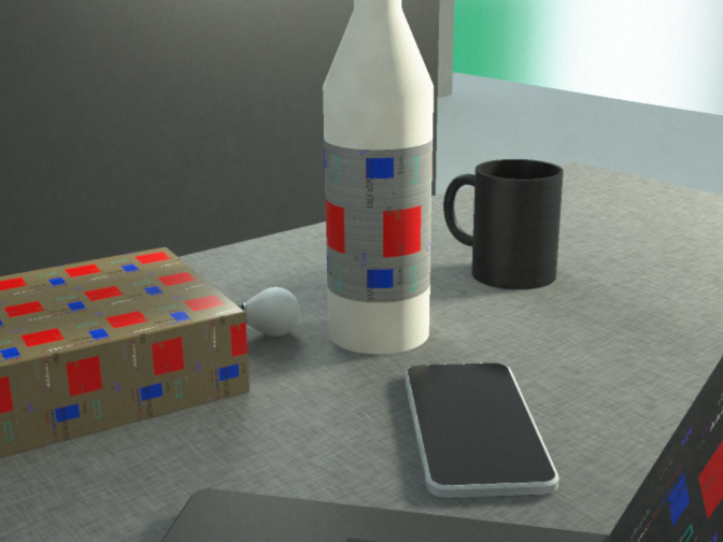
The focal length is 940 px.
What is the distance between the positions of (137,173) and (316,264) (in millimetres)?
372

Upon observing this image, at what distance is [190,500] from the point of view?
488mm

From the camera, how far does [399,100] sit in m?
0.617

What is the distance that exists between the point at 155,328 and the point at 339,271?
147mm

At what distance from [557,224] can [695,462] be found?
41.9cm

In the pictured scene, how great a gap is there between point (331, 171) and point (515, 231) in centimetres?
19.8

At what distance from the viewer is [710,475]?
371mm

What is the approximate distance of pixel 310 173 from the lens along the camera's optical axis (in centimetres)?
129.2

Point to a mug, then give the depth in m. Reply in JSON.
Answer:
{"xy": [511, 222], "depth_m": 0.774}

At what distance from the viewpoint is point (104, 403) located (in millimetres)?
573

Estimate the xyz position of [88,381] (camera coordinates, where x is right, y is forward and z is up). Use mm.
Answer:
(-164, 564, -66)

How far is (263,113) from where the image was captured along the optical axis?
1.218m

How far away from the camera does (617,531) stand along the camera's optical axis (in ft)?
1.481

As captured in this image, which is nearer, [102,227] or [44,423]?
[44,423]

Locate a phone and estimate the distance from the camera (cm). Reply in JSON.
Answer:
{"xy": [477, 432], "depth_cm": 55.7}

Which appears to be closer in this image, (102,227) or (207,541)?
(207,541)

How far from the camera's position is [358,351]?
68.1 cm

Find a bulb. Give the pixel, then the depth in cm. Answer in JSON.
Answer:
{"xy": [272, 312], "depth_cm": 68.8}

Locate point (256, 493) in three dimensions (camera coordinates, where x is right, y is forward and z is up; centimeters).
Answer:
(-5.7, 51.5, -12.2)
